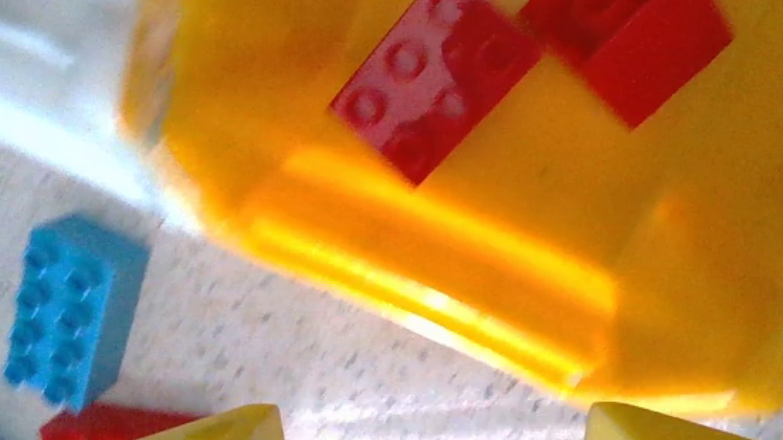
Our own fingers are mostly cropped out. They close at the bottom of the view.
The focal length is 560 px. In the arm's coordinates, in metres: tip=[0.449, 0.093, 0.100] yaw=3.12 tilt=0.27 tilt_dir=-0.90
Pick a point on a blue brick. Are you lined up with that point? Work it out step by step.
Blue brick: pixel (71, 304)
Going straight down, the gripper lands at: (464, 322)
Error right in the image: about -0.134 m
Error up in the image: about -0.013 m, ignoring height (the point only appears above the landing spot because of the viewpoint)
Image right, in the arm's axes = (cos(yaw), sin(yaw)) = (cos(3.12), sin(3.12)) = (-1.000, 0.022)
Image up, in the arm's axes = (-sin(yaw), cos(yaw)) = (-0.022, -1.000)
Move = error right * image right + error up * image up = -0.134 * (-1.000, 0.022) + (-0.013) * (-0.022, -1.000) = (0.134, 0.010) m
Goal = tip + move = (0.449, 0.093) + (0.134, 0.010) = (0.583, 0.103) m
Length of the move = sqrt(0.134^2 + 0.010^2) = 0.134 m
Lined up (within 0.02 m)? 0.134 >= 0.02, so no
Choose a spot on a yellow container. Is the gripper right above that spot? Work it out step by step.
Yellow container: pixel (436, 260)
Going straight down, the gripper lands at: (464, 322)
Error right in the image: about -0.008 m
Error up in the image: about 0.013 m
Image right, in the arm's axes = (cos(yaw), sin(yaw)) = (cos(3.12), sin(3.12)) = (-1.000, 0.022)
Image up, in the arm's axes = (-sin(yaw), cos(yaw)) = (-0.022, -1.000)
Move = error right * image right + error up * image up = -0.008 * (-1.000, 0.022) + 0.013 * (-0.022, -1.000) = (0.008, -0.013) m
Goal = tip + move = (0.449, 0.093) + (0.008, -0.013) = (0.457, 0.080) m
Length of the move = sqrt(0.008^2 + (-0.013)^2) = 0.015 m
Lined up (within 0.02 m)? 0.015 < 0.02, so yes
